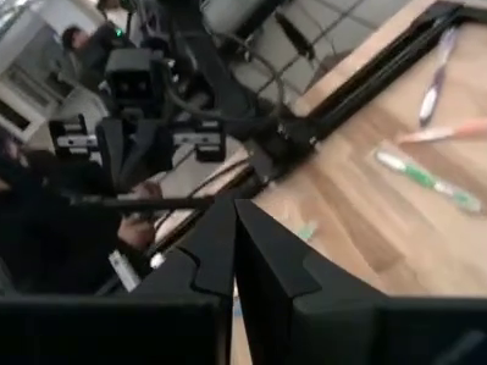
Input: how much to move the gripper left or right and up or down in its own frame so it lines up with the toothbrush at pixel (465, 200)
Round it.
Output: right by 29 cm; down by 16 cm
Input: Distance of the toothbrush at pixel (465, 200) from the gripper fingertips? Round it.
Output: 45 cm
